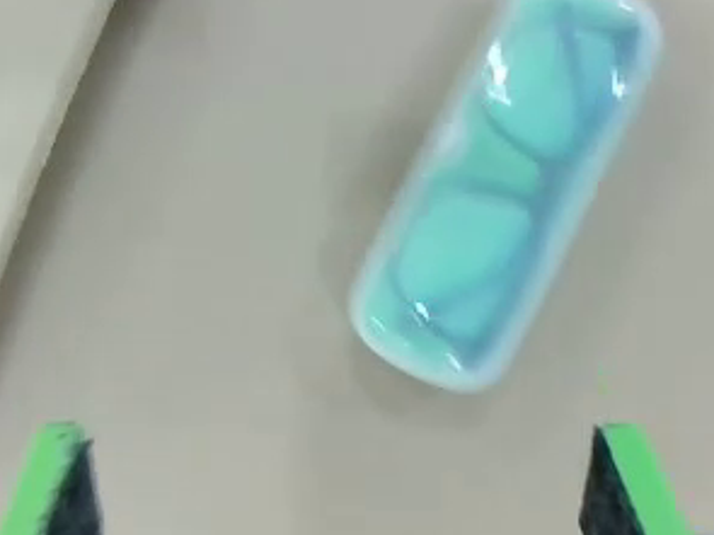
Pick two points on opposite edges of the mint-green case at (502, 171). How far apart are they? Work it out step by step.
Physical size ~ 6.0 cm
Edge pixels: (432, 136), (582, 211)
Apparent size = sqrt((582 - 432)**2 + (211 - 136)**2) = 168 px
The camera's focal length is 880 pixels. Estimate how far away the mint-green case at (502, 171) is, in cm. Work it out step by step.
Depth = focal length * physical size / apparent size = 880 * 6.0 / 168 = 31.4 cm
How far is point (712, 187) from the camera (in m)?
0.341
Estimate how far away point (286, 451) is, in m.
0.318
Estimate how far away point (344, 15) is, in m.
0.317
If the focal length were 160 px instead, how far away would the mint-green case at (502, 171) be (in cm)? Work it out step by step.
Depth = focal length * physical size / apparent size = 160 * 6.0 / 168 = 5.7 cm
